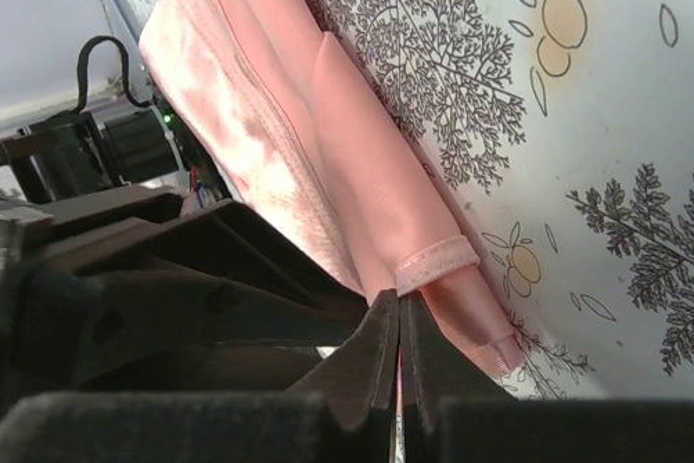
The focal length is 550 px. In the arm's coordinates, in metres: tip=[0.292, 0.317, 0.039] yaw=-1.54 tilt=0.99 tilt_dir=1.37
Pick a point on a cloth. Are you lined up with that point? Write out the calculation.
Cloth: pixel (262, 83)
Going straight down, the gripper lands at: (468, 269)
Error right in the picture ≈ -0.116 m
Error up in the picture ≈ 0.020 m
Picture right, in the arm's axes = (cos(yaw), sin(yaw)) = (cos(-1.54), sin(-1.54)) = (0.031, -1.000)
Picture up, in the arm's axes = (-sin(yaw), cos(yaw)) = (1.000, 0.031)
Move = error right * picture right + error up * picture up = -0.116 * (0.031, -1.000) + 0.020 * (1.000, 0.031) = (0.016, 0.117) m
New position = tip + move = (0.292, 0.317) + (0.016, 0.117) = (0.308, 0.434) m
Distance to move = sqrt(0.016^2 + 0.117^2) = 0.118 m
Lined up (within 0.02 m)? 0.118 >= 0.02, so no
